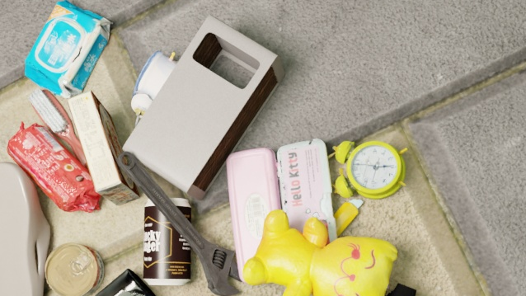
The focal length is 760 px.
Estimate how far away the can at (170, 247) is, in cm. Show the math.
Edge pixels: (174, 198), (173, 285)
Real size parallel to the image plane ≈ 13.2 cm
Size in the image = sqrt((174 - 173)^2 + (285 - 198)^2) = 87 px
Distance = focal length * real size / size in the image = 760 * 13.2 / 87 = 115.3 cm
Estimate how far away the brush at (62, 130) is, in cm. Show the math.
Edge pixels: (35, 89), (86, 165)
Real size parallel to the image plane ≈ 14.5 cm
Size in the image = sqrt((86 - 35)^2 + (165 - 89)^2) = 92 px
Distance = focal length * real size / size in the image = 760 * 14.5 / 92 = 119.8 cm
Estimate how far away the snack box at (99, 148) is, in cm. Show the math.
Edge pixels: (82, 93), (121, 204)
Real size parallel to the image plane ≈ 17.6 cm
Size in the image = sqrt((121 - 82)^2 + (204 - 93)^2) = 118 px
Distance = focal length * real size / size in the image = 760 * 17.6 / 118 = 113.4 cm
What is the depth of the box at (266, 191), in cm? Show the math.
Edge pixels: (229, 155), (245, 263)
Real size parallel to the image plane ≈ 15.9 cm
Size in the image = sqrt((245 - 229)^2 + (263 - 155)^2) = 109 px
Distance = focal length * real size / size in the image = 760 * 15.9 / 109 = 110.9 cm
